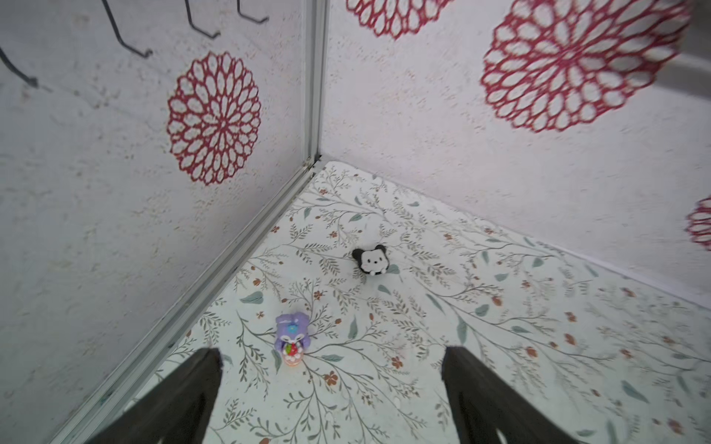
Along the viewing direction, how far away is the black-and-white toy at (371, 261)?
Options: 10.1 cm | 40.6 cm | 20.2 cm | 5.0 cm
40.6 cm
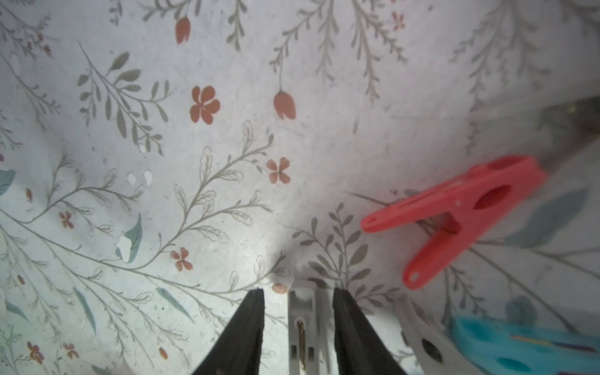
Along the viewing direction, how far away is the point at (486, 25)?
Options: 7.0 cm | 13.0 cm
7.0 cm
